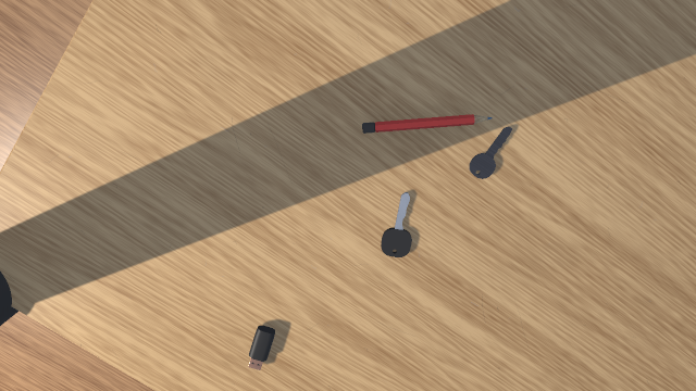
the plug at 261,347 distance from the pencil at 422,123 - 24.8 centimetres.
measured distance the key at 487,158 to the surface at 70,236 - 36.6 centimetres.
dist the surface at 618,237 to the surface at 57,349 - 143.7 centimetres.
